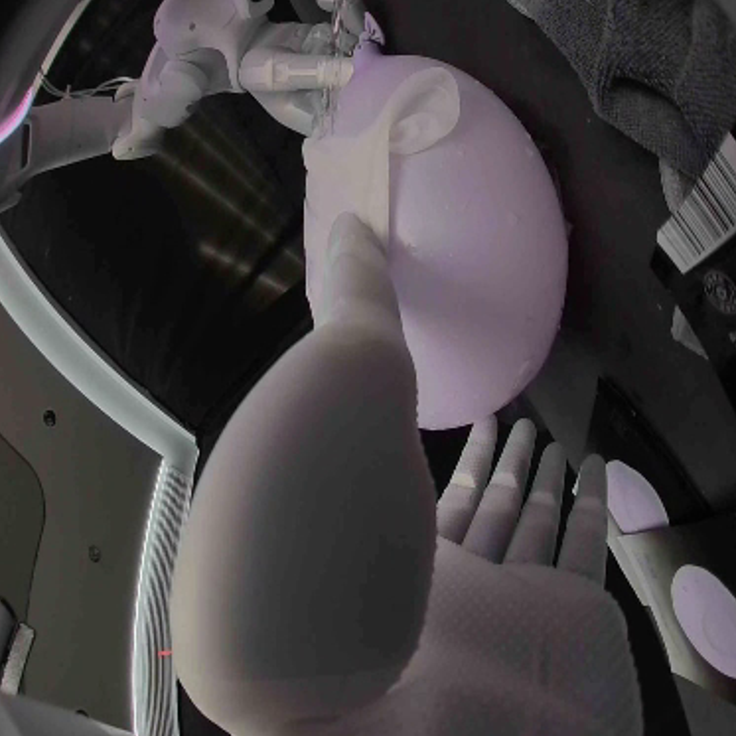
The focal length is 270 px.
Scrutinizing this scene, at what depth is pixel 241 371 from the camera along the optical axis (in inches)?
51.95

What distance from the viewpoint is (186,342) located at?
3.734 ft

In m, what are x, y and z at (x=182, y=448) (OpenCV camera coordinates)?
(-1.108, 0.347, 1.362)

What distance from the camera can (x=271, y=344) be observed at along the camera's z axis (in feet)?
4.187

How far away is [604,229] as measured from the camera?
99mm

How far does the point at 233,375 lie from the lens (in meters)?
1.320

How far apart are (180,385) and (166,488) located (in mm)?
472

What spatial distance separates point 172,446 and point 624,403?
1.791 meters

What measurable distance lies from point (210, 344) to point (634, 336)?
141.7 centimetres

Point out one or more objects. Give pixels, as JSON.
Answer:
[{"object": "balloon", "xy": [482, 227]}]

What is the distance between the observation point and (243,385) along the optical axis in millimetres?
1325

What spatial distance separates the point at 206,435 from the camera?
145.4 cm

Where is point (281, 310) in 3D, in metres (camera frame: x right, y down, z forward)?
(-0.403, -0.216, 1.220)

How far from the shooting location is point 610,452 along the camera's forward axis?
14.1cm

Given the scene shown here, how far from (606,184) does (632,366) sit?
0.274 feet
